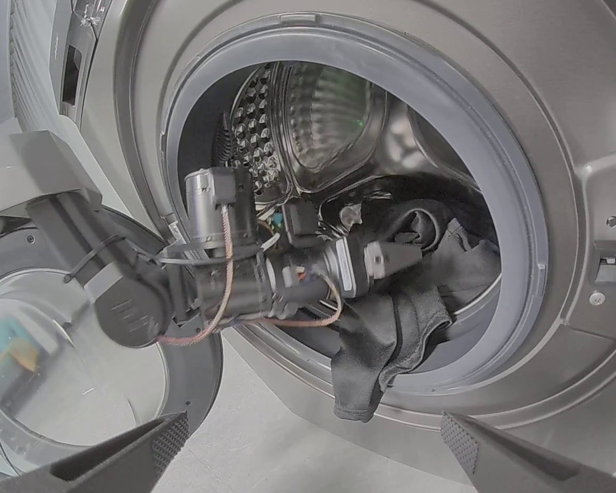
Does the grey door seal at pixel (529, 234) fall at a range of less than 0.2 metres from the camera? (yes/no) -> yes
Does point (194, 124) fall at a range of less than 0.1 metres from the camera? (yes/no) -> no
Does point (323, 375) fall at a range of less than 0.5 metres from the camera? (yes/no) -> yes
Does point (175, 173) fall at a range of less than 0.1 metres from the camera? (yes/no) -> no
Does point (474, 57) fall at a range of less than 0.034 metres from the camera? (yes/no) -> no
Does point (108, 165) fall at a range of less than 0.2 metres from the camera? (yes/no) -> no
